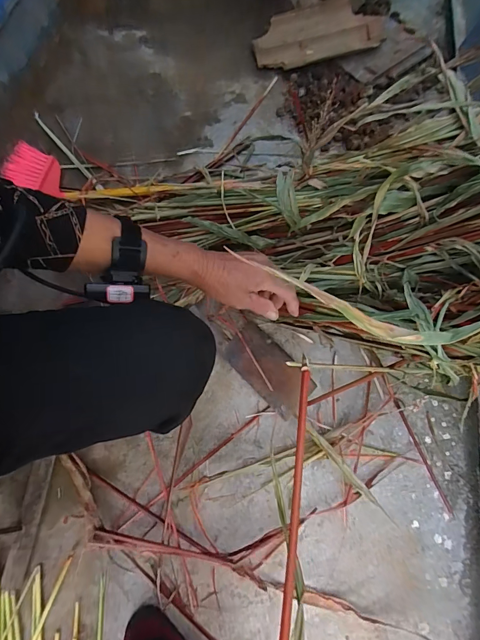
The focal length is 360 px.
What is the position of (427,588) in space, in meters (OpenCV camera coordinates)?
(0.332, 0.465, 0.695)

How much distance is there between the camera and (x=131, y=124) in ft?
2.94

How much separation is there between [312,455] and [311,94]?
37.83 inches

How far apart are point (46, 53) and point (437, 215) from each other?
1.00 m

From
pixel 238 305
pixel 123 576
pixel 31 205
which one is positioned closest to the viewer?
pixel 31 205

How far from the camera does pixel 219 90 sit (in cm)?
100.1

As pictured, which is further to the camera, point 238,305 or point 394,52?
point 394,52

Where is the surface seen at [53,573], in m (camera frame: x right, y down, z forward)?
(-0.320, 0.421, 0.665)

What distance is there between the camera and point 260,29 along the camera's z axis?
1.05 metres

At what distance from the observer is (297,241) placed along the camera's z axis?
2.200 feet

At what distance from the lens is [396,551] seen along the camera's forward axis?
71.2cm

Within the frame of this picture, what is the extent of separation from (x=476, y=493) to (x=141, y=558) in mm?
634

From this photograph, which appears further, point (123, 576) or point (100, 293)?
point (123, 576)

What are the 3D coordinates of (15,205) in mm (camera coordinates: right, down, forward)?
(-200, -106, 312)

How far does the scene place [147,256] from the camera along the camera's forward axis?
0.39m

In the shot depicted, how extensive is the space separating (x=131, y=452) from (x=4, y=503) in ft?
0.73

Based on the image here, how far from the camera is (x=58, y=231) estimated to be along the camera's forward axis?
0.34 metres

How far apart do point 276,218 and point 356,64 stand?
747 millimetres

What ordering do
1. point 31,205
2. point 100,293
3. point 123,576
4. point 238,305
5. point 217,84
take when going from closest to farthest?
point 31,205, point 100,293, point 238,305, point 123,576, point 217,84

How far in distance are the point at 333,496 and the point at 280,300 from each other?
44.9 centimetres

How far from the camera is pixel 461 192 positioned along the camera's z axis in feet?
1.38

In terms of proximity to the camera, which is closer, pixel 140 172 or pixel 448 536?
pixel 448 536

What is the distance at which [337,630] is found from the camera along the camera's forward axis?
0.68 meters
